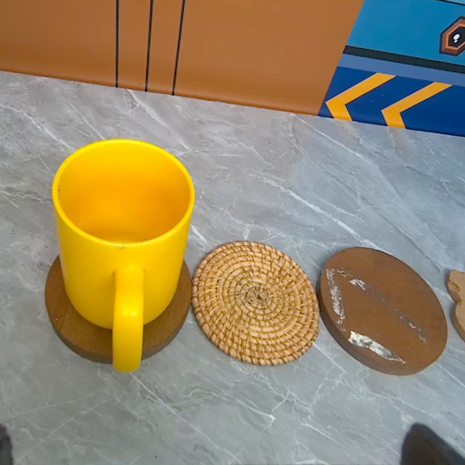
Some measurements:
| width of the rattan coaster at (252, 290) | 10 centimetres |
| far object the brown disc at (384, 315) vs the yellow mug | the brown disc |
